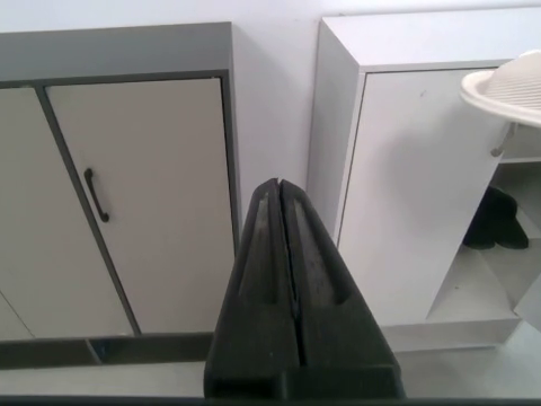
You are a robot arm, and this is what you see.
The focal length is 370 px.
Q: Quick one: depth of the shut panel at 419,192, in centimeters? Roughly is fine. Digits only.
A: 65
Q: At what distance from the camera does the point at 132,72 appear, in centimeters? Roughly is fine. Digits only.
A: 48
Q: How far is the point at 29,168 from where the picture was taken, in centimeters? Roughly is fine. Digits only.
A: 56
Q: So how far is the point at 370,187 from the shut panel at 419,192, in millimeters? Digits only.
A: 89
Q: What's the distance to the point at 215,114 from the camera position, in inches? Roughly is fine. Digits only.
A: 20
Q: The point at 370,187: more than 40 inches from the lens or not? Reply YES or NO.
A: NO
